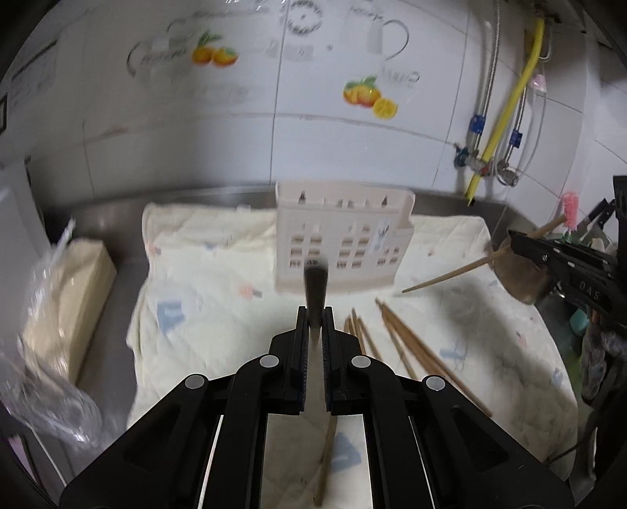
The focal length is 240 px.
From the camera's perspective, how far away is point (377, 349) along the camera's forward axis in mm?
283

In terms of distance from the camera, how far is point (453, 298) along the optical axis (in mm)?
370

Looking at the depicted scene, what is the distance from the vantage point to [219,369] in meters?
0.23

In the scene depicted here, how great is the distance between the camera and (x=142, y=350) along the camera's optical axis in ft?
0.70

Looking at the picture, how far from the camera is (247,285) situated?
33.9cm

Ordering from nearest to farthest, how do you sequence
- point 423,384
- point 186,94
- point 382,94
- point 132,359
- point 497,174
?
1. point 423,384
2. point 132,359
3. point 186,94
4. point 382,94
5. point 497,174

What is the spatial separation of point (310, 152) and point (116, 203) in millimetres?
334

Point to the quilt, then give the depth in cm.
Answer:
(220, 313), 29.3 cm

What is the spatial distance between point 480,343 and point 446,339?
0.223 ft

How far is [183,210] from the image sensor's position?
31.1 cm

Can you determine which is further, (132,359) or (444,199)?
(444,199)

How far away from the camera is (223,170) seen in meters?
0.34

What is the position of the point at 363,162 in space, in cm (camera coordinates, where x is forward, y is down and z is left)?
(39.3, -15.8, -8.2)

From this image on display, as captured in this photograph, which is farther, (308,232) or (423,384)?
(308,232)

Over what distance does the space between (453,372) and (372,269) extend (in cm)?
19.1

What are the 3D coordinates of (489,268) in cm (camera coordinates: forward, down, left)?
(45.8, 3.5, -40.4)

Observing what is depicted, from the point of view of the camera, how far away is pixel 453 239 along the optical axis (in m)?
0.49

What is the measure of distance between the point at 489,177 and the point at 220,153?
0.61m
